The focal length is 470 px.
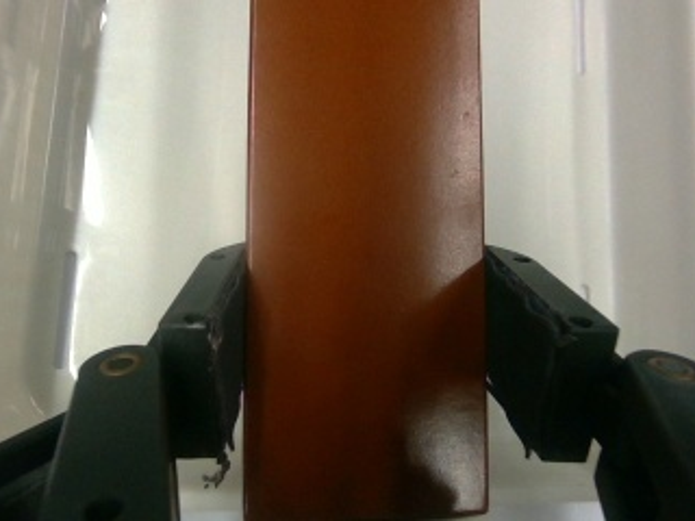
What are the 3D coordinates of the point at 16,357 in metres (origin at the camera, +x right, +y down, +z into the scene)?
(-0.092, 0.027, 0.124)

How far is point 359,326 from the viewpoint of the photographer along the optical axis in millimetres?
80

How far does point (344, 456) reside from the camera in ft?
0.256

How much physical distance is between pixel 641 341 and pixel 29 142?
19.9cm

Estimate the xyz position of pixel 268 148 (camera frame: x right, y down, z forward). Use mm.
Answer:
(-14, -19, 80)

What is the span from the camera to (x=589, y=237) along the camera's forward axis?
177 mm

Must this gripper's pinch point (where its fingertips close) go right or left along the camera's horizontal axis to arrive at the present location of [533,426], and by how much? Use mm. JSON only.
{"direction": "right", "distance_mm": 27}

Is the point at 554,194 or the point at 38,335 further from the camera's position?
the point at 554,194

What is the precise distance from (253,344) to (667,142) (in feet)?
0.497

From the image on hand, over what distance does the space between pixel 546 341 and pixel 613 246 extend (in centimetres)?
12.5

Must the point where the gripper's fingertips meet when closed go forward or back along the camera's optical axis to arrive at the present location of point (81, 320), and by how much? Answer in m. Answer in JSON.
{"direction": "forward", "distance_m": 0.025}

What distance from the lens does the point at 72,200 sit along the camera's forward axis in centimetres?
14.0

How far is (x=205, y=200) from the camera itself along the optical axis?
0.149 metres

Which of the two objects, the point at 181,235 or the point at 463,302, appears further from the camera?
the point at 181,235

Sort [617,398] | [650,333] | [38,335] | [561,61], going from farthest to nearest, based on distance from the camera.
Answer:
[561,61] → [650,333] → [38,335] → [617,398]

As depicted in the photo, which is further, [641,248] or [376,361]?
[641,248]

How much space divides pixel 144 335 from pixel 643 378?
127 mm

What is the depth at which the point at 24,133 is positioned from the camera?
121mm

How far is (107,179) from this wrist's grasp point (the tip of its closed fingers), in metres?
0.088

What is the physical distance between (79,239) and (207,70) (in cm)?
6.9

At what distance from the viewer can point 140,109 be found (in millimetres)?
147

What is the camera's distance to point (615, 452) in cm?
6.8

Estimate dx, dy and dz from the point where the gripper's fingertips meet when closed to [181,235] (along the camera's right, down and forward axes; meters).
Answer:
(-0.054, -0.014, 0.033)

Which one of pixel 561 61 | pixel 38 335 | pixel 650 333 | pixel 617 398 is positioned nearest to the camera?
pixel 617 398

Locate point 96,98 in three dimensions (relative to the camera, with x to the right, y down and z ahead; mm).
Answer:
(-80, -52, 145)

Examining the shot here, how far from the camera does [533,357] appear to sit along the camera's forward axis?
0.074m

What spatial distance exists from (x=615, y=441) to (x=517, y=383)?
0.050 feet
